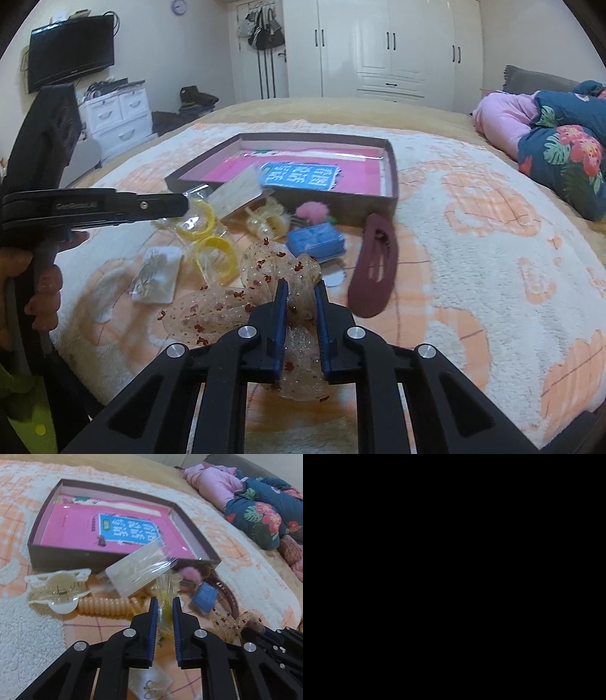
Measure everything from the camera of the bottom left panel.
Which is the more distant of the brown shallow box at (65,557) and point (54,478)? Reply in plain English.

Point (54,478) lies farther out.

depth of point (263,475)
Give it in m. No need to be exact. Reply in plain English.

Depth: 1.12 m.

Is point (275,603) out past 0.56 m from the camera?

no

